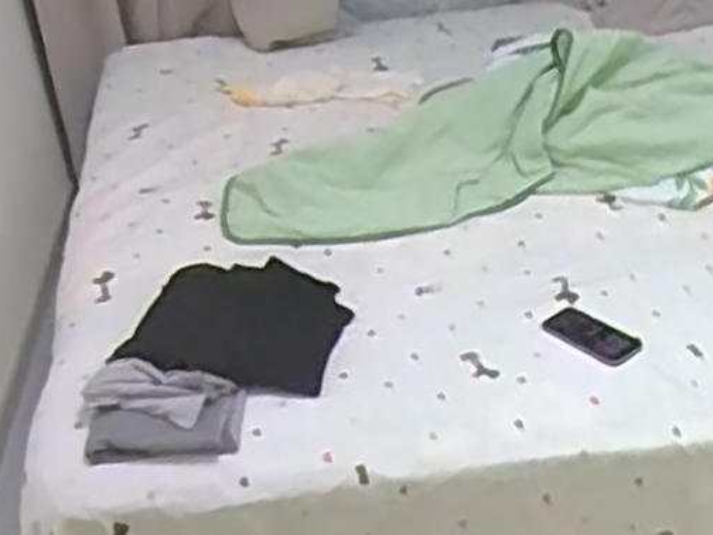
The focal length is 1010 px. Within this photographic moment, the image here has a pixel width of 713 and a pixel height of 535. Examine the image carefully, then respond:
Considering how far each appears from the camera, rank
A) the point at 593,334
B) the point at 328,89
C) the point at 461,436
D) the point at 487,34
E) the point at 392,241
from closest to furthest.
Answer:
the point at 461,436, the point at 593,334, the point at 392,241, the point at 328,89, the point at 487,34

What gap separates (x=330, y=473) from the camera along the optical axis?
4.837 feet

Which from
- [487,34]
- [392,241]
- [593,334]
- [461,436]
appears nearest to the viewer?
[461,436]

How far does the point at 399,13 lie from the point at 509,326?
1.38 metres

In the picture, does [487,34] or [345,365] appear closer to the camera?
[345,365]

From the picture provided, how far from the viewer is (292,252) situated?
1.90m

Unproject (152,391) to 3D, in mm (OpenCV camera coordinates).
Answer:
(-311, 188, 1529)

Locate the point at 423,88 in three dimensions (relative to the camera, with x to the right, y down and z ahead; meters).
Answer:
(0.152, -0.406, 2.297)

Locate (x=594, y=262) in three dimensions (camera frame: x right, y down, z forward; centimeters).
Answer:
(42.2, -0.9, 180.0)

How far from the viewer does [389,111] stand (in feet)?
7.98

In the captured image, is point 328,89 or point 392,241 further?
point 328,89

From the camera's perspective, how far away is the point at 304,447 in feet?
4.93

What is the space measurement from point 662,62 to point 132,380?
50.65 inches

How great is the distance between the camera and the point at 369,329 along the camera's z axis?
1.73 meters

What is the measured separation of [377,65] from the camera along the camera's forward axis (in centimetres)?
249.8

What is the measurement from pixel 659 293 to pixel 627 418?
0.29 meters

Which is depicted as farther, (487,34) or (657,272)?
(487,34)

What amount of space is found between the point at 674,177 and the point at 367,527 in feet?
3.17

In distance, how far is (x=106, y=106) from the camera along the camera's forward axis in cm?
244.4

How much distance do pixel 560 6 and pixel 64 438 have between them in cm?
191.1

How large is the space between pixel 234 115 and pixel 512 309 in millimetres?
948

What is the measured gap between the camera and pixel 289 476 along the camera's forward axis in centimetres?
146.5

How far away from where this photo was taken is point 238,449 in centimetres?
148.6
